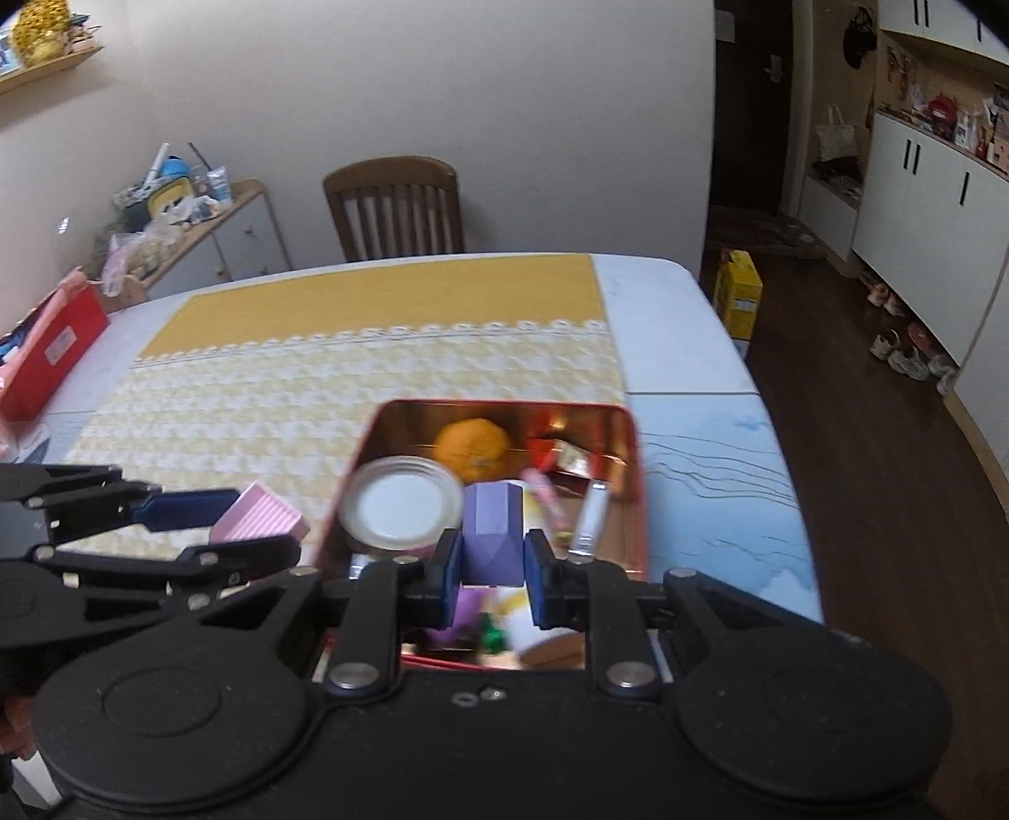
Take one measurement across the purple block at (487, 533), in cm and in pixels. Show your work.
Real size ≈ 1.8 cm
Edges: (463, 533), (523, 534)
Size in pixels = √((523 − 463)² + (534 − 533)²) = 60 px
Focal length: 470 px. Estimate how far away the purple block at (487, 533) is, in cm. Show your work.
Depth = focal length × real size / size in pixels = 470 × 1.8 / 60 = 14.1 cm
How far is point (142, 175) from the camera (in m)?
0.929
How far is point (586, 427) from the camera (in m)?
0.326
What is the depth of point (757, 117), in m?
2.014
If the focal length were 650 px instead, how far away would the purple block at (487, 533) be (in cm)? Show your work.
Depth = focal length × real size / size in pixels = 650 × 1.8 / 60 = 19.5 cm
